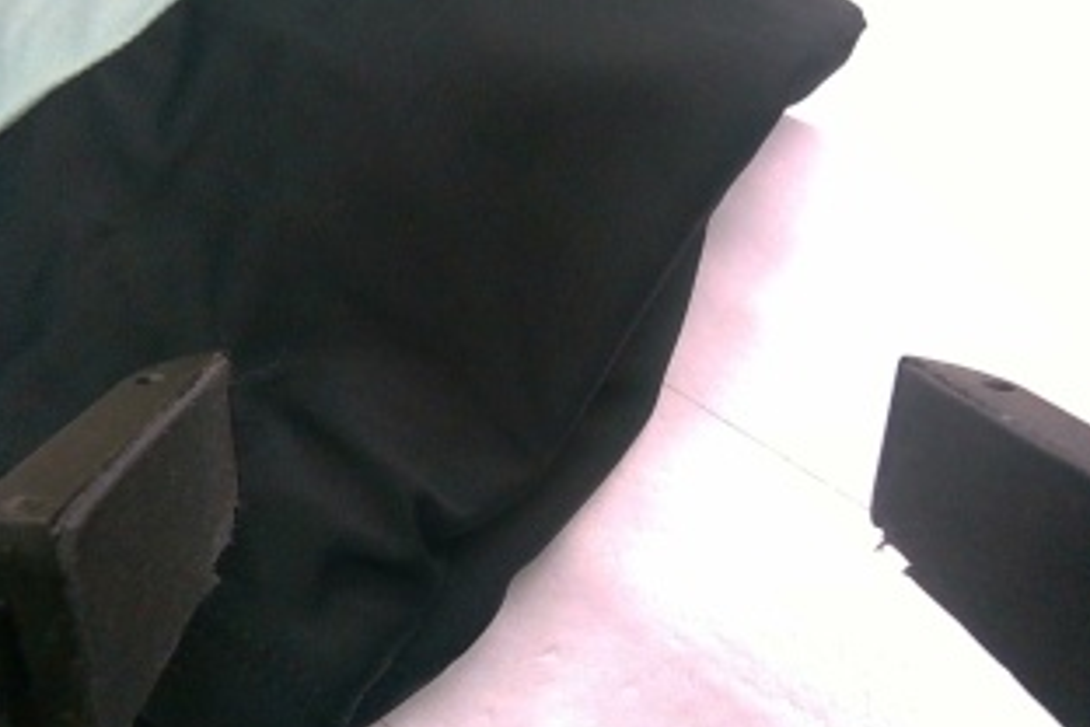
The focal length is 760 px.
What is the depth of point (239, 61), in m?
0.143
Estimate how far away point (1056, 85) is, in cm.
21.6
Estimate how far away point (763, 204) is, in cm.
19.8
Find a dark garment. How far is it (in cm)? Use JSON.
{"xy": [375, 186], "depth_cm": 13.6}
